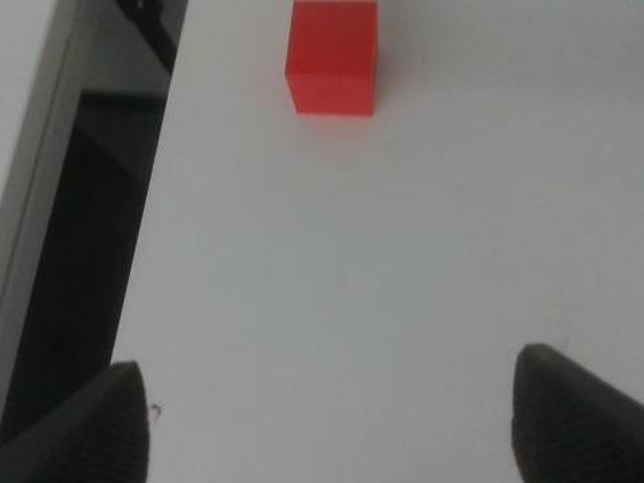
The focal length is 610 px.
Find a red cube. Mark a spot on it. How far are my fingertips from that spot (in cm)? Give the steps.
Where the fingertips would meet: at (341, 390), depth: about 11.9 cm
Red cube: at (333, 57), depth: about 34.1 cm
Forward = object depth - fingertip depth = 34.1 - 11.9 = 22.2 cm
Right of the fingertips: about 0.3 cm
Down from the fingertips: about -13.4 cm
Straight-line distance = sqrt(forward^2 + right^2 + down^2) = sqrt(22.2^2 + 0.3^2 + (-13.4)^2) = 25.9 cm
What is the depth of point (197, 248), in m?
0.375
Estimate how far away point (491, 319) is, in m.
0.341
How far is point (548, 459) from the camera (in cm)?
10.4
